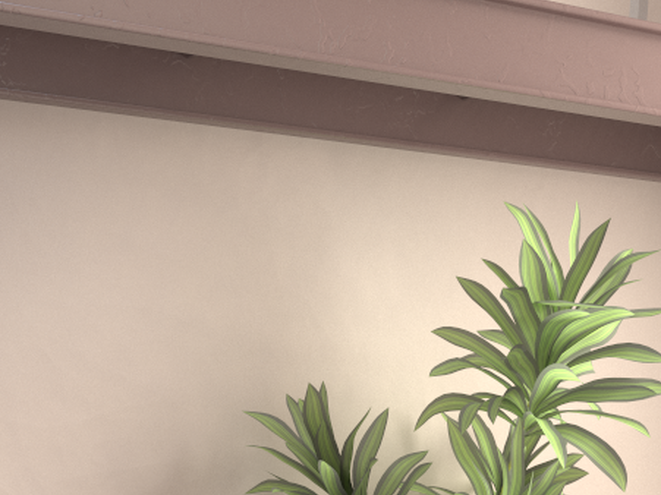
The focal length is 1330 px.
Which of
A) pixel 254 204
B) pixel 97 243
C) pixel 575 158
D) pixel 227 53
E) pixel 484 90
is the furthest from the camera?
pixel 575 158

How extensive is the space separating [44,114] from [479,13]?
3.47 feet

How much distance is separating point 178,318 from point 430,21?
974 mm

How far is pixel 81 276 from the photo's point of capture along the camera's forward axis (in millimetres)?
3502

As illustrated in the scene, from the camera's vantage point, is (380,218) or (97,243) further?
(380,218)

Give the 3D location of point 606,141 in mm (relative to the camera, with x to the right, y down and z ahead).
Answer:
(841, -299, 4438)

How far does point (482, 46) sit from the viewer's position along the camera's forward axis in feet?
10.9

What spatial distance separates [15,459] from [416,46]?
4.44ft

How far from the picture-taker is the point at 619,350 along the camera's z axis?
11.3 feet

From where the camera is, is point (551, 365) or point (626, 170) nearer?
point (551, 365)

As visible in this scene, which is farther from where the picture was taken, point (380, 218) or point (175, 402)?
point (380, 218)

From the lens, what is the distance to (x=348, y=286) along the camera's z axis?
3924mm

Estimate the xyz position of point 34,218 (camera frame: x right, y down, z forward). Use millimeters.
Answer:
(-729, -68, 3450)

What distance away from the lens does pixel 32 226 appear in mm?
3448

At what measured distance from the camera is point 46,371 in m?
3.43

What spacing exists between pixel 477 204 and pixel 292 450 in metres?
0.99

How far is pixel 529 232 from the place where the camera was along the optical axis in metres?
3.53

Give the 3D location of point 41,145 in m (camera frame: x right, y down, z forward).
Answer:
(-0.71, -0.24, 3.48)

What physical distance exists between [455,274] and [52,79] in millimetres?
1303

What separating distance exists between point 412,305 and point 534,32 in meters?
0.92

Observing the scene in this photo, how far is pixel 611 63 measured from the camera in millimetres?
3521

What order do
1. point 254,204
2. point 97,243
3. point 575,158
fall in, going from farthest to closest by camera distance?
point 575,158
point 254,204
point 97,243

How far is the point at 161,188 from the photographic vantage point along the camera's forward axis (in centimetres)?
364
